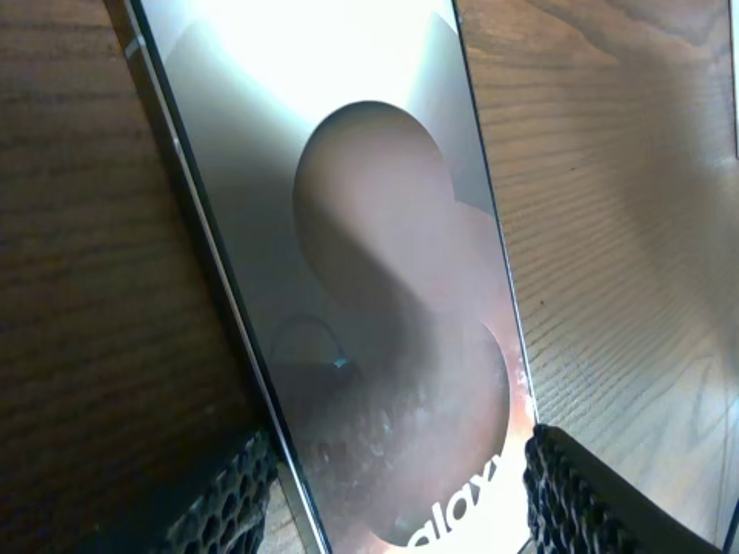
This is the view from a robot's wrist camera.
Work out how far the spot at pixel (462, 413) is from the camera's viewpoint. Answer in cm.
About 12.7 cm
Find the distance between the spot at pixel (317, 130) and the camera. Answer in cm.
About 10.0 cm
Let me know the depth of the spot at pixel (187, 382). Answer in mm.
About 90 mm
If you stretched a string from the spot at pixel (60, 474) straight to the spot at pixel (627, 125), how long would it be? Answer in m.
About 0.236 m
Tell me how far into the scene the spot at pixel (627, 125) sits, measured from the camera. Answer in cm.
About 21.8 cm
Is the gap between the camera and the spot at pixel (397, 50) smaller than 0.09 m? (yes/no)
No
